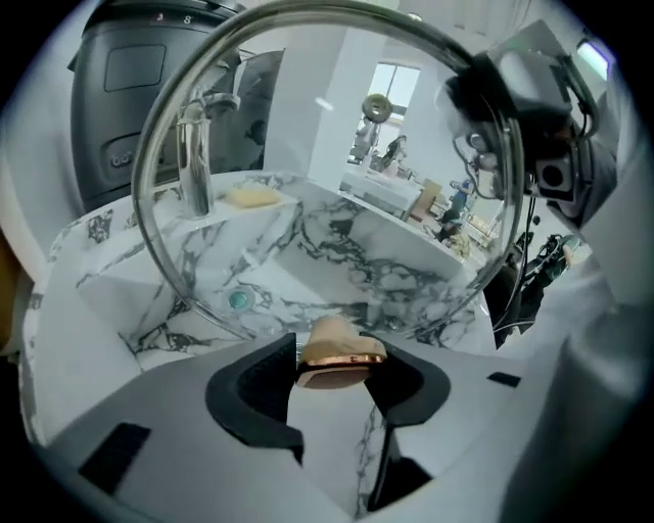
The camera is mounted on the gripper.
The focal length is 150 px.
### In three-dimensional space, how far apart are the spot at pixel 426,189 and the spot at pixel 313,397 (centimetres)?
448.1 centimetres

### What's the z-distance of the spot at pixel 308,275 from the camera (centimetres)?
33.5 centimetres

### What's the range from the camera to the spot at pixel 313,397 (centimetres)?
16.4 centimetres

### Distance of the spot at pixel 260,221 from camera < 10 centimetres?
nope

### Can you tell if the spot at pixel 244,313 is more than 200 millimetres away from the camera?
yep

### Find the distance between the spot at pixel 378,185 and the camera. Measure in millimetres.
567 millimetres

